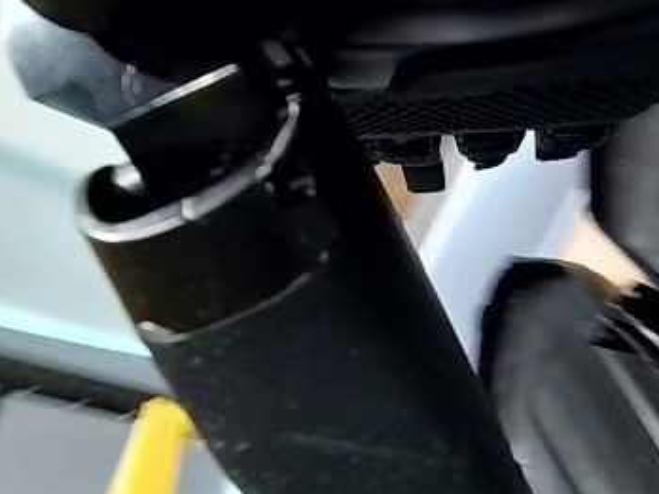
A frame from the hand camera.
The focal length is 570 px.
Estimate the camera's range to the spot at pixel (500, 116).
The camera is 2.8 in from the spot at pixel (500, 116).
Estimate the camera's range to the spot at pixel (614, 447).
The camera is 9.2 in from the spot at pixel (614, 447).
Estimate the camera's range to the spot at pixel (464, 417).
The camera is 2.4 in from the spot at pixel (464, 417).
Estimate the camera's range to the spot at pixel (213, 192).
The camera is 2.1 in from the spot at pixel (213, 192).
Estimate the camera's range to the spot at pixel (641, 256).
The camera is 9.3 in from the spot at pixel (641, 256).
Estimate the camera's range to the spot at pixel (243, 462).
The camera is 2.5 in from the spot at pixel (243, 462).
